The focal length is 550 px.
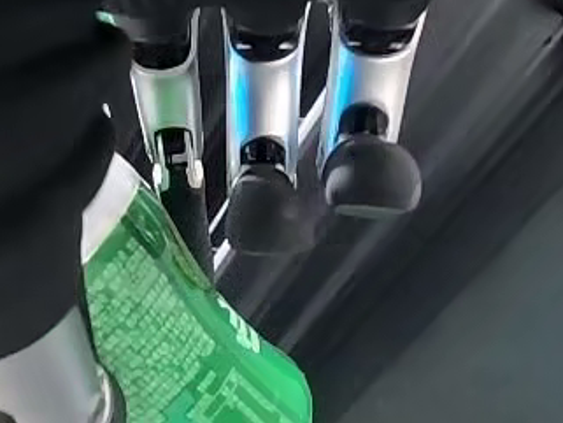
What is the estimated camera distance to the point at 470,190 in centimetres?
66.2

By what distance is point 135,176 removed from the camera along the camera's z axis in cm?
12.2

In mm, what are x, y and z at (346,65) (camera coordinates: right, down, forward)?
(14, -33, 130)

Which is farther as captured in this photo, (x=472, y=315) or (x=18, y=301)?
(x=472, y=315)

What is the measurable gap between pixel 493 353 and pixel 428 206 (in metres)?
0.173

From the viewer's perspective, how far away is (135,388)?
11.8 centimetres

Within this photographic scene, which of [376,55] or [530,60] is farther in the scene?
[530,60]

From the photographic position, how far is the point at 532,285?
1.983 ft

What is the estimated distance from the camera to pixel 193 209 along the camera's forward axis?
14.9cm

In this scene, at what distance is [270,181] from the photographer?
0.151m

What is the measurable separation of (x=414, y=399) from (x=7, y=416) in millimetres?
640

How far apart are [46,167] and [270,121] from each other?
0.091 m

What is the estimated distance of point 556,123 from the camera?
62.0cm

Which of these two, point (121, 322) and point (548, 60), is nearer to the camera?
point (121, 322)

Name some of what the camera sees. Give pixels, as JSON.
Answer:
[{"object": "green bottle", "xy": [206, 383]}]

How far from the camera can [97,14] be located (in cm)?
6.3

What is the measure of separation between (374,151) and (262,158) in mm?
34

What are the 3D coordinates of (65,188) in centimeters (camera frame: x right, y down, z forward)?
(-2.7, -0.3, 6.6)
